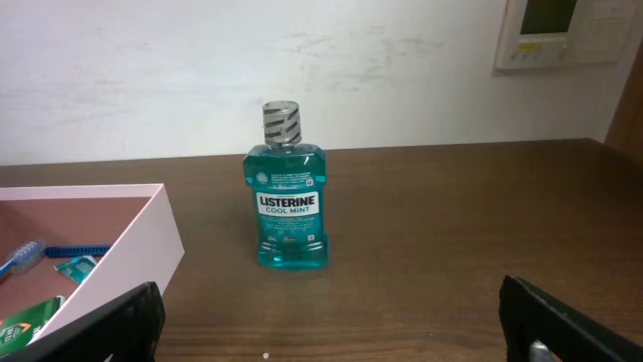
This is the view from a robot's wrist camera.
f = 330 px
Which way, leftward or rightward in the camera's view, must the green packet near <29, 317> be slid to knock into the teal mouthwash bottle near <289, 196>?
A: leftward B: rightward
B
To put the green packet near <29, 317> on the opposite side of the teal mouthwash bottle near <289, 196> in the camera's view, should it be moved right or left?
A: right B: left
A
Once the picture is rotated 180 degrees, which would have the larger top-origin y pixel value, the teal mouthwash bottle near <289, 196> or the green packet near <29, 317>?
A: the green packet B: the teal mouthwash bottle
B
